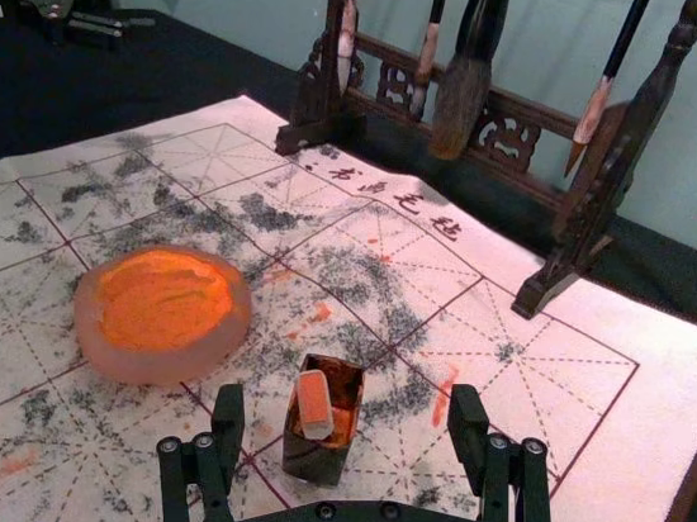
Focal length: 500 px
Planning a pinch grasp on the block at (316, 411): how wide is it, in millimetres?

11 mm or so.

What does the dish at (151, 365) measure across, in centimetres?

About 9.3 cm, judging by the image.

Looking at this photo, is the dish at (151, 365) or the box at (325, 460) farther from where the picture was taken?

The dish lies farther out.

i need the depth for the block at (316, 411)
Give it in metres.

Somewhere near 0.173 m.

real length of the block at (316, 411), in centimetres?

2.5 cm or so.

